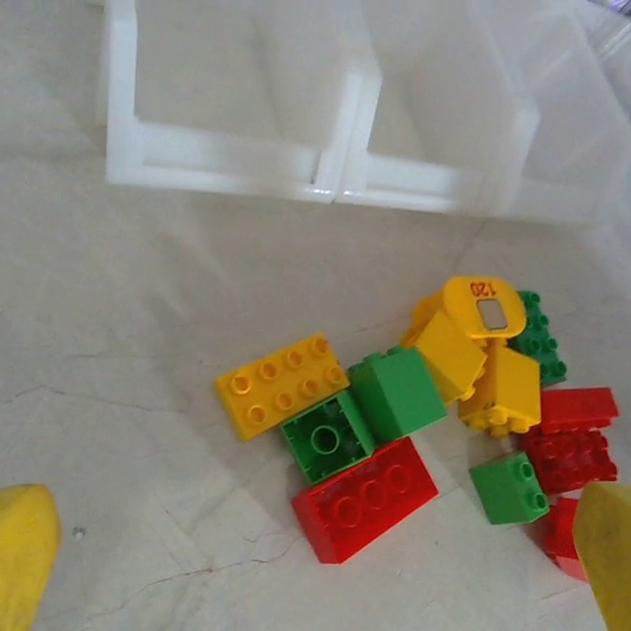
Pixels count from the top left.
Q1. If you edit the photo so the small green brick located at (x=506, y=483) and the yellow two-by-four brick located at (x=263, y=393) trade places, would the small green brick located at (x=506, y=483) then be on the right or left of the yellow two-by-four brick located at (x=263, y=393)?
A1. left

Q2. In a mirror-image copy of this picture, where would the yellow two-by-four brick located at (x=263, y=393) be relative to the small green brick located at (x=506, y=483): left or right?
A2. right

